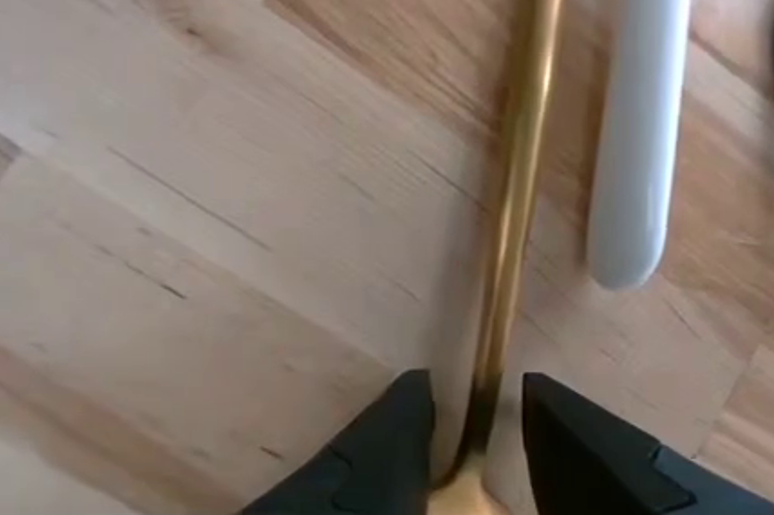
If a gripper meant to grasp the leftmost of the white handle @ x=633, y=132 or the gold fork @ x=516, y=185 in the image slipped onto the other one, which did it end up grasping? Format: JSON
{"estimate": "the white handle"}
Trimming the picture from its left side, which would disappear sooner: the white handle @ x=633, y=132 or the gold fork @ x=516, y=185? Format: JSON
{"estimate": "the gold fork"}
